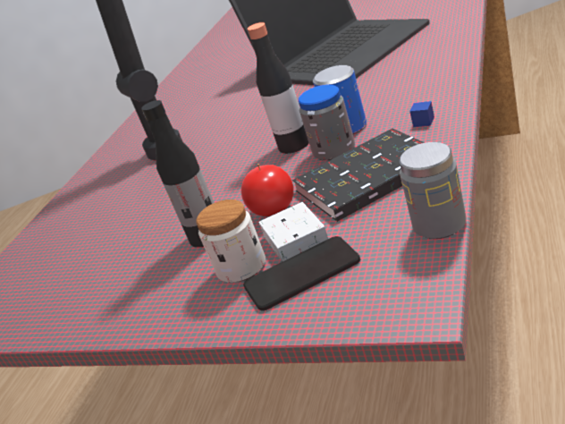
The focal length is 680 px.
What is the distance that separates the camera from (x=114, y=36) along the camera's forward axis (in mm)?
1267

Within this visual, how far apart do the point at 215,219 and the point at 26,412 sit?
1547 mm

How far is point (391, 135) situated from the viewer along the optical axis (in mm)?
1131

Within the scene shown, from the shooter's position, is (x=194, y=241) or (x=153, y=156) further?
(x=153, y=156)

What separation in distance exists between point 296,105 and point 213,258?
392mm

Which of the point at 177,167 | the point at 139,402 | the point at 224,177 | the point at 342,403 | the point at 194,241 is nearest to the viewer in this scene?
the point at 177,167

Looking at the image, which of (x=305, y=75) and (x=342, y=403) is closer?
(x=305, y=75)

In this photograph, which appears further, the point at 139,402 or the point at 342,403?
the point at 139,402

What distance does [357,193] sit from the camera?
1.008 meters

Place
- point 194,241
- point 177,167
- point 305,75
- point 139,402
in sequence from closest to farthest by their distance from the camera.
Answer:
point 177,167
point 194,241
point 305,75
point 139,402

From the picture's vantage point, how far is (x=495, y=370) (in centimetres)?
173.3

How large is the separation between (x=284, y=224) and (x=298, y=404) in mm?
988

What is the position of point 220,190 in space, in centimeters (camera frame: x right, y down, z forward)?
(-10.9, -3.9, 119.3)

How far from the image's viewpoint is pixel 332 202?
3.306 feet

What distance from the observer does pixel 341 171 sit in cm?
107.8

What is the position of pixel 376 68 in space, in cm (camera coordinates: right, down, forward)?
(20.2, -30.7, 145.4)

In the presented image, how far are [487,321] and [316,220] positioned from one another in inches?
43.11

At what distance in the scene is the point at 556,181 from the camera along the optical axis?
2338mm

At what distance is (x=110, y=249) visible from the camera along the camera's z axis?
1.131 m

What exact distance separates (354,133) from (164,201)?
1.187 feet

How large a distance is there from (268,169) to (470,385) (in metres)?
0.980

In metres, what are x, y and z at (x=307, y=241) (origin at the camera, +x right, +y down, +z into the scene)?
(0.036, 0.041, 0.948)

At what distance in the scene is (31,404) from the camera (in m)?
2.157
